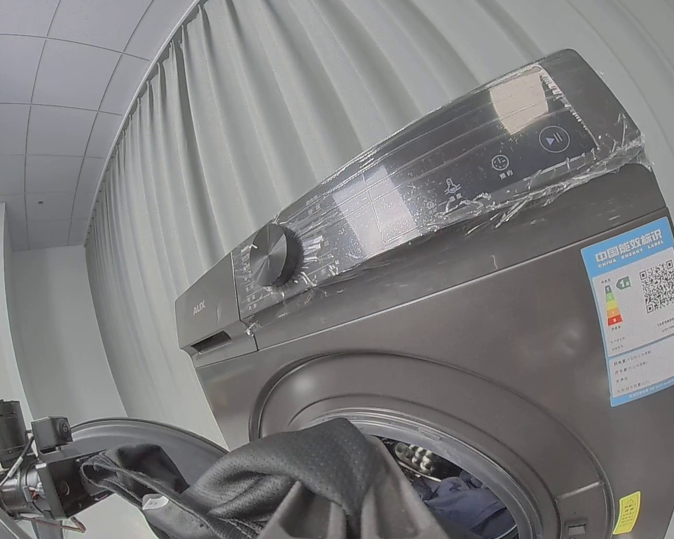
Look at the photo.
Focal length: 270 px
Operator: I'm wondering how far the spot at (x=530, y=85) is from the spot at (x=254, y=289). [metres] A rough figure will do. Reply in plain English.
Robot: Taking depth into account, the spot at (x=254, y=289) and the spot at (x=530, y=85) are 0.30 metres apart.
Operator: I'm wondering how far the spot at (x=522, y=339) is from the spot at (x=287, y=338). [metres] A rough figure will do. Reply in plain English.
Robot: Taking depth into account, the spot at (x=287, y=338) and the spot at (x=522, y=339) are 0.21 metres apart.
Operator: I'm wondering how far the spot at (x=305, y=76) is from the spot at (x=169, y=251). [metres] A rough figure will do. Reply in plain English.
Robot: Taking depth into account, the spot at (x=169, y=251) and the spot at (x=305, y=76) are 1.15 metres apart.
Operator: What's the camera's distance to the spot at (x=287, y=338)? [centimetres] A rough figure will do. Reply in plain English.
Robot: The spot at (x=287, y=338) sits 26 centimetres from the camera.
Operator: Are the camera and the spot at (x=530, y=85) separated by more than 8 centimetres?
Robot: yes
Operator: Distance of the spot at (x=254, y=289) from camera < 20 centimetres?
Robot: no
